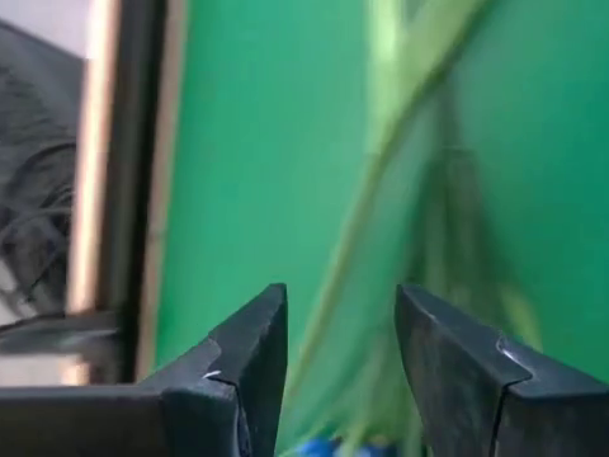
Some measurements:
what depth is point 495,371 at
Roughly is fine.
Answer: Around 6 cm.
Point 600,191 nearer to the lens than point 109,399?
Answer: No
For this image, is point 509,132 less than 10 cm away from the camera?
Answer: No
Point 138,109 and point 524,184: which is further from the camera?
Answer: Probably point 138,109.
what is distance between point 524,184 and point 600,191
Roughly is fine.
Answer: Looks like 3 cm.
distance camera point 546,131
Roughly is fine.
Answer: 16 cm.
